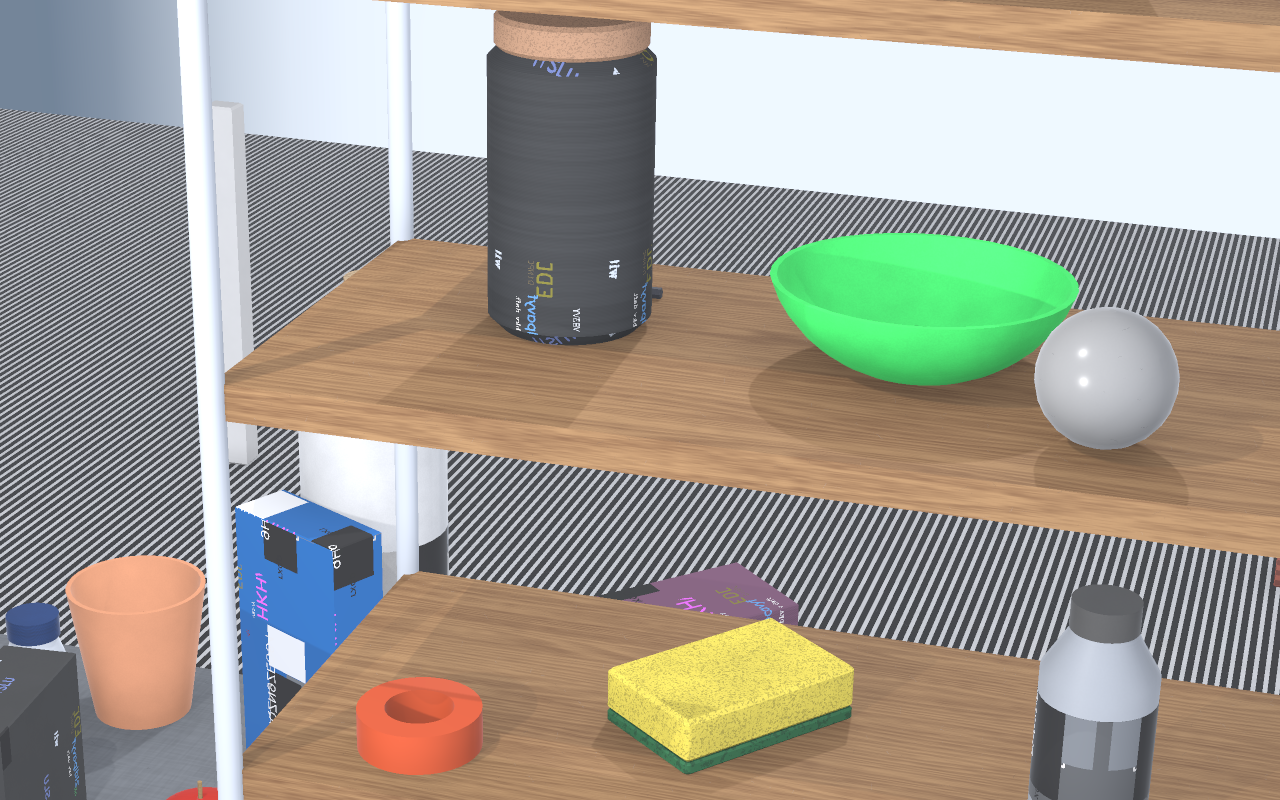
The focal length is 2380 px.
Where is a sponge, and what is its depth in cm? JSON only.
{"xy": [729, 695], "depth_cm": 108.6}
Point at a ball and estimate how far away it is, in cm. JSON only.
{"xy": [1106, 378], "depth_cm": 92.0}
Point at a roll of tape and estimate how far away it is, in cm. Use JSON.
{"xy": [419, 725], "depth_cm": 107.2}
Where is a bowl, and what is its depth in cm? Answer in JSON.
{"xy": [922, 297], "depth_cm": 108.5}
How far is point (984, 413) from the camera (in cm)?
98.8
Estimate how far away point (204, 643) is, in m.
3.538
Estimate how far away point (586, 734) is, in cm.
110.6
